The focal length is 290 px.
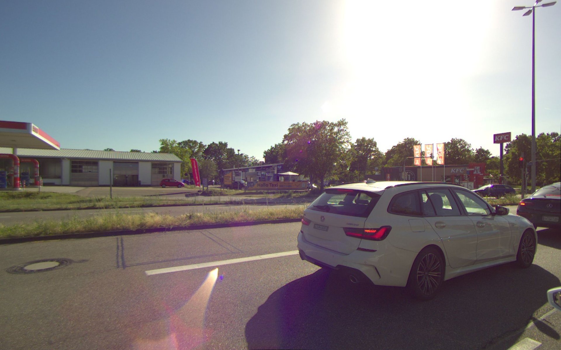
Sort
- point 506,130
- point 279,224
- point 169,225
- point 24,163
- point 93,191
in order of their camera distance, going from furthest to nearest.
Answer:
point 506,130
point 24,163
point 93,191
point 279,224
point 169,225

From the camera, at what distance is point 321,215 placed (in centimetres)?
375

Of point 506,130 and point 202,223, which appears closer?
point 202,223

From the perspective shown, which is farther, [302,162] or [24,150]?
[24,150]

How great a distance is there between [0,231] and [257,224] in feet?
20.2

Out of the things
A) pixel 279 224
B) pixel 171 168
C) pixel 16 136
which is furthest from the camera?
pixel 171 168

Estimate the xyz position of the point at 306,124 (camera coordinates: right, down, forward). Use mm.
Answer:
(2839, -5970, 33649)

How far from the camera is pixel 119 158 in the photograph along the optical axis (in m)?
49.9

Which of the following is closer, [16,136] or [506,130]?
[16,136]

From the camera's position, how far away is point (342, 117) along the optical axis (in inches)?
1288

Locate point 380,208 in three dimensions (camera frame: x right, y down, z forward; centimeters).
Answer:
(120, 37, 352)

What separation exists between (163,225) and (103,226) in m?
1.41

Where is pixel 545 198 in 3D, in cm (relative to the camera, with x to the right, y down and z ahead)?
(705, 54, 772)

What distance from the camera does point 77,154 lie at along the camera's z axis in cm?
4722

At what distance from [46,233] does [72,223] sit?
1.81 feet

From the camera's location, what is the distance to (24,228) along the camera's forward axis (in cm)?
663

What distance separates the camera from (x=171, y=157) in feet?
181

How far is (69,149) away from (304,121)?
146 feet

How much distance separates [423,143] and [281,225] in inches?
2213

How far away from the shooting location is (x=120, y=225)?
7651mm

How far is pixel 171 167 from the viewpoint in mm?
54627

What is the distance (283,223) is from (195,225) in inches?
108

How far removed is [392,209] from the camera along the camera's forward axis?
349cm
